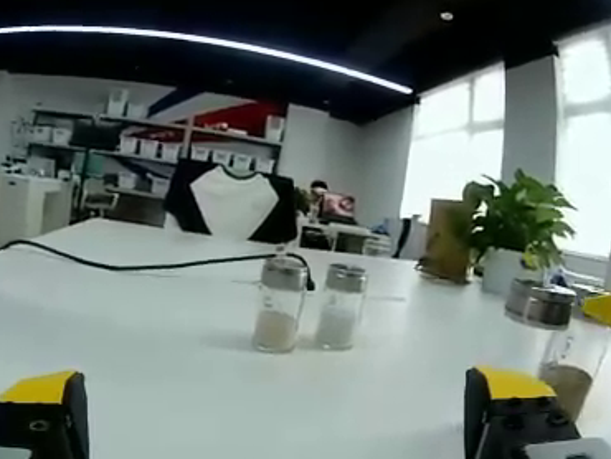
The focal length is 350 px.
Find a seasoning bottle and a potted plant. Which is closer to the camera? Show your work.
Seasoning bottle: at (284, 276), depth ≈ 33.2 cm
Potted plant: at (519, 218), depth ≈ 79.4 cm
Comparison: 33.2 < 79.4
Closer: seasoning bottle
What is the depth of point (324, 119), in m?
5.398
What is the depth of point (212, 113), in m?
5.063
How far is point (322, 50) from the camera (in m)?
3.756
